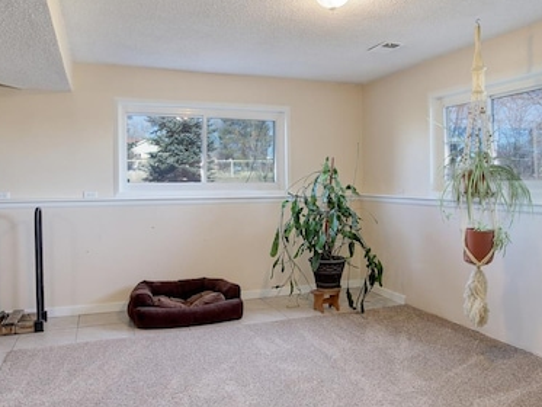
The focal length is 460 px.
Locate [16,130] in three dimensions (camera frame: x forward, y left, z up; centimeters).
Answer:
(404, 218, 64)

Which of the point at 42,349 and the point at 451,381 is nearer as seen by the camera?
the point at 451,381

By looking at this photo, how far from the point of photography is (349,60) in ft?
13.2

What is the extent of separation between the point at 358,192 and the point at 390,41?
190 cm

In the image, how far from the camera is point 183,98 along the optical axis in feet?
14.6

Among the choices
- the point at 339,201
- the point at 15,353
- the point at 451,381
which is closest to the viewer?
the point at 451,381

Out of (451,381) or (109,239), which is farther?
(109,239)

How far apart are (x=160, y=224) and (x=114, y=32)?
1.82 m

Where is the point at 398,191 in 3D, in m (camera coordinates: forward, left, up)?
(4.50, -1.25, 0.12)

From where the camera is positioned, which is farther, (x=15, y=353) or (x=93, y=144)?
(x=93, y=144)

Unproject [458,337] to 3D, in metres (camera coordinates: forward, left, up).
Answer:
(3.42, -1.38, -0.99)

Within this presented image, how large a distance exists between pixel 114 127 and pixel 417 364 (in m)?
3.21

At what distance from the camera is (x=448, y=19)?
117 inches

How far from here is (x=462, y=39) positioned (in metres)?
3.40

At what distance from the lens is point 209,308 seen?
151 inches

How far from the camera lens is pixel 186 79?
176 inches

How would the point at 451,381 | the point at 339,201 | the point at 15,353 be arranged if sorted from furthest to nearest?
the point at 339,201 > the point at 15,353 > the point at 451,381

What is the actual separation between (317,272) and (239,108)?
5.94 feet

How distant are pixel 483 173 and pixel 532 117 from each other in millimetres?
767

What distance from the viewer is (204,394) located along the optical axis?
8.48 feet

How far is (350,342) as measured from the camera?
338cm

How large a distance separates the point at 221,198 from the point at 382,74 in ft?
6.65

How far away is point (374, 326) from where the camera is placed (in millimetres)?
3741
